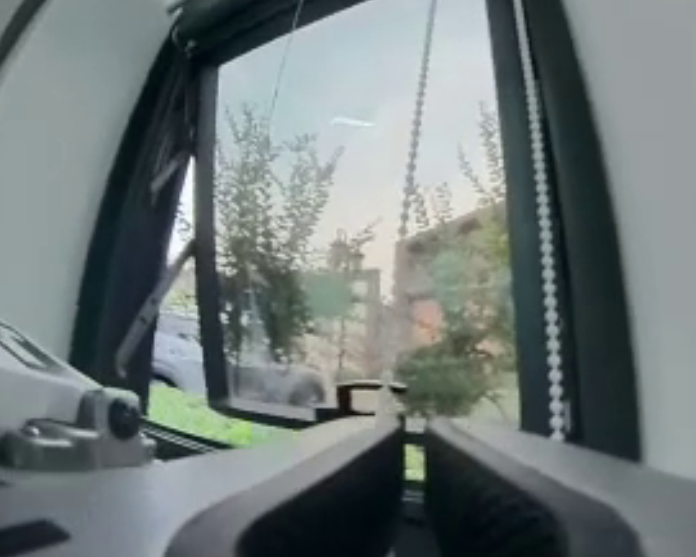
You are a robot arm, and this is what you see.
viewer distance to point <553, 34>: 27 cm
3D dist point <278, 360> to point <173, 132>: 51 cm
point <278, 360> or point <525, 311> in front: Point <525, 311>
